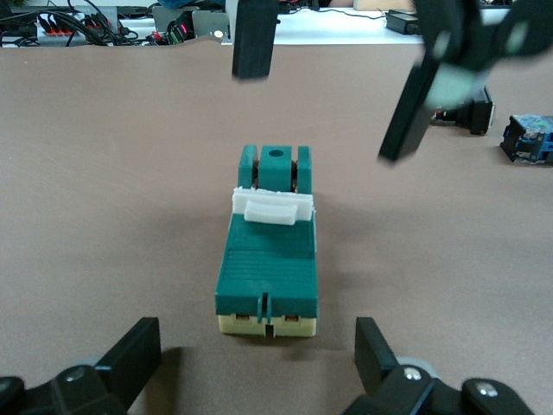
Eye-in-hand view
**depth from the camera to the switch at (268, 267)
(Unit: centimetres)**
It's about 14.9 centimetres away.

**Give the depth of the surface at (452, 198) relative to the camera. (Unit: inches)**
I'd estimate 9.5 inches.

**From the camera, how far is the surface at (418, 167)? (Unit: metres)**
It's 0.276 metres away.

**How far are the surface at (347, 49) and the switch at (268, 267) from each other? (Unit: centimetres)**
I get 58.6 centimetres.

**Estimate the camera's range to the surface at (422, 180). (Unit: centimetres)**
Its depth is about 26.0 centimetres.

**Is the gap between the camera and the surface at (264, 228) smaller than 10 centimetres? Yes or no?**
No.

